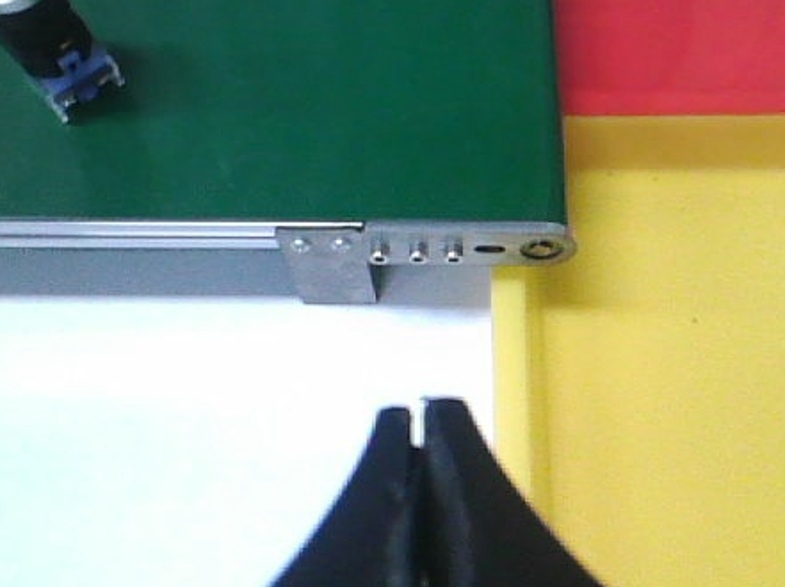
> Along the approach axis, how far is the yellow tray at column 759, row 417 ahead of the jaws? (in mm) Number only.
212
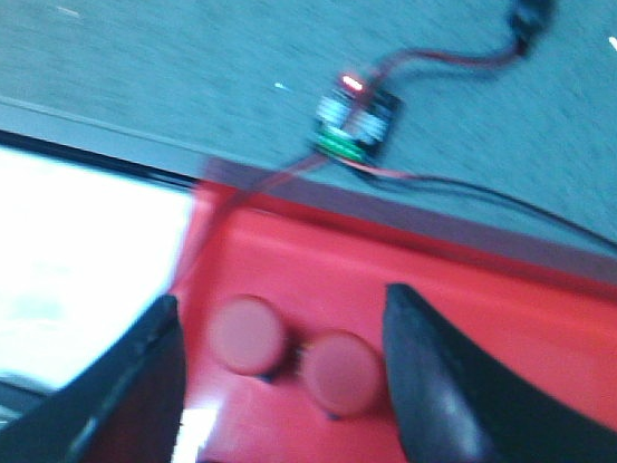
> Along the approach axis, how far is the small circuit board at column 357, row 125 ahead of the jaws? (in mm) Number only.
168
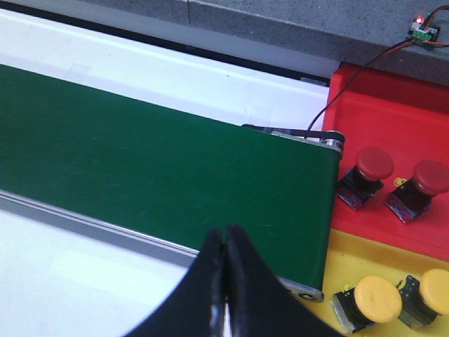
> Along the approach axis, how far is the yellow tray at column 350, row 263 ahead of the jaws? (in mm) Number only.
214
